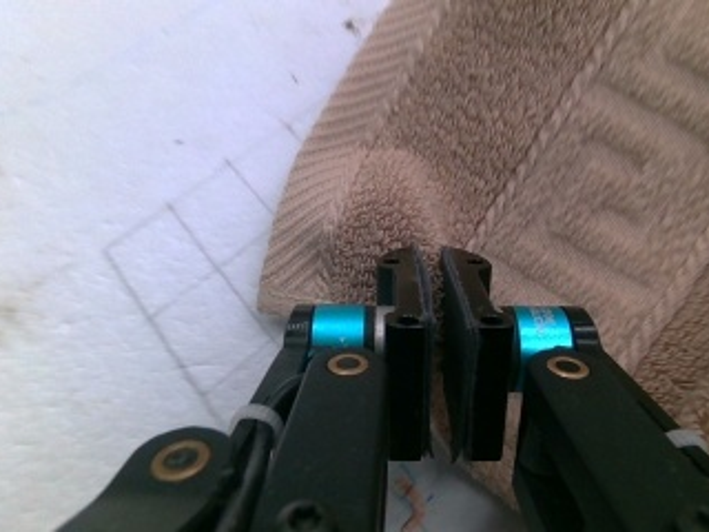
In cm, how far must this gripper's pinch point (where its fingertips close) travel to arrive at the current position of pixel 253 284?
4.2

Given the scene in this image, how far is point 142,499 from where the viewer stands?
0.05 metres

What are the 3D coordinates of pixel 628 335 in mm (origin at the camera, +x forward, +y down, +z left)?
(95, 14, -56)

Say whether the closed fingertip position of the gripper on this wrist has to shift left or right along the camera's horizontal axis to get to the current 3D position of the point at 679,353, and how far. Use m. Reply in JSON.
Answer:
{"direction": "right", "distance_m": 0.049}

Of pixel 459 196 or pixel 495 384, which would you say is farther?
pixel 459 196

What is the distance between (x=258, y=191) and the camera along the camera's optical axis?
0.432 ft

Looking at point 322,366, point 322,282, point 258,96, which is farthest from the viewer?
point 258,96

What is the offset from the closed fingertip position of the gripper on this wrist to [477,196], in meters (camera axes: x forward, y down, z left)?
(0.001, -0.024, -0.013)

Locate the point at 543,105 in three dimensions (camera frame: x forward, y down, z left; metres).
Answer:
(0.117, -0.040, -0.047)

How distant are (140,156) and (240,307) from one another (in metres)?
0.06

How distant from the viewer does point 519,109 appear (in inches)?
4.64

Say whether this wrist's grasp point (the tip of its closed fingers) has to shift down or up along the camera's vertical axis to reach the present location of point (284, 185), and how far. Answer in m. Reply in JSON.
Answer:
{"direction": "up", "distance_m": 0.029}

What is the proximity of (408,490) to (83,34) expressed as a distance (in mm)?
167

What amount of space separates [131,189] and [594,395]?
124 mm

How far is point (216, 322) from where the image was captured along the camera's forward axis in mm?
118

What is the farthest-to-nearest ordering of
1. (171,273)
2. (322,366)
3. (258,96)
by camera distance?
(258,96) > (171,273) > (322,366)

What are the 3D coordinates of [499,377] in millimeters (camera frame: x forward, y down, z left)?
(75, 18, -23)

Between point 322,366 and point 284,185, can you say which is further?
point 284,185

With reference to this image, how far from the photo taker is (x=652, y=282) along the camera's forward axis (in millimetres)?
100

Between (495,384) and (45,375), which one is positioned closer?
(495,384)

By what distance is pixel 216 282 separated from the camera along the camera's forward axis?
12.2 centimetres

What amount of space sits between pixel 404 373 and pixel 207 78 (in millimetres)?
115

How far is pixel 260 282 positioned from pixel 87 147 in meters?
0.07

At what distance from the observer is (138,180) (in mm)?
135

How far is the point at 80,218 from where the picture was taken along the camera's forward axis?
13.2 centimetres

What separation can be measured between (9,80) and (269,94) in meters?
0.08

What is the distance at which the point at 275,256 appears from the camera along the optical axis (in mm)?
107
